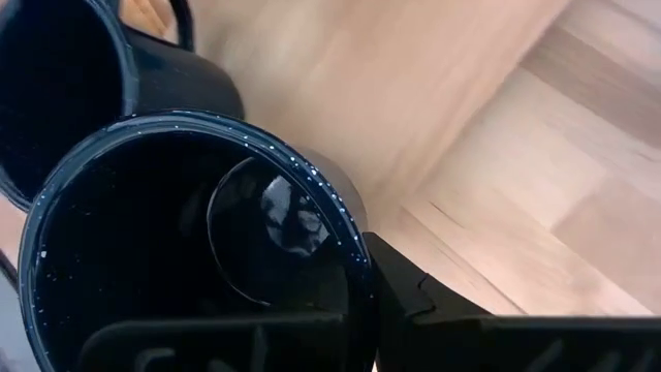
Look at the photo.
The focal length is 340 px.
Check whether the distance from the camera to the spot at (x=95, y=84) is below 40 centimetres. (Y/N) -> Y.
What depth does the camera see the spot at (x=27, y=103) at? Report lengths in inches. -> 6.9 inches.
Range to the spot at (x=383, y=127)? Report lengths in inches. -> 7.3 inches.
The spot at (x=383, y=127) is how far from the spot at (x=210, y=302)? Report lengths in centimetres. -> 12.4 centimetres.
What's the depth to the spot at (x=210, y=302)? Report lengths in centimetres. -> 13.7 centimetres.
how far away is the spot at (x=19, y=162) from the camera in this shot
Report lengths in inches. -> 6.6 inches.
